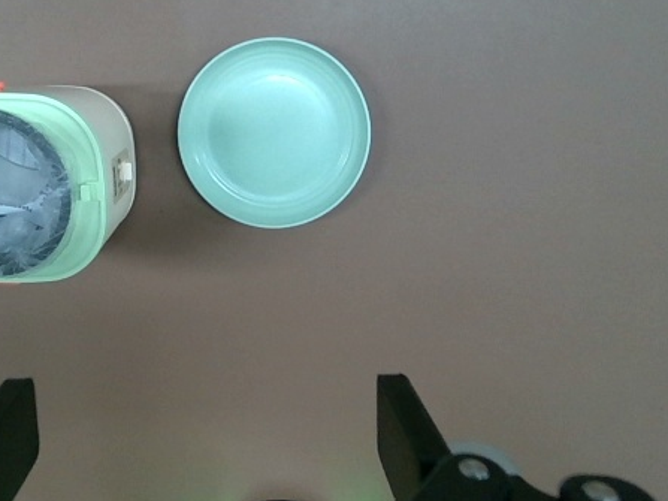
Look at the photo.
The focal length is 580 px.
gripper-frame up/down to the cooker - Up 4mm
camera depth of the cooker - 459mm
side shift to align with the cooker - Left 182mm
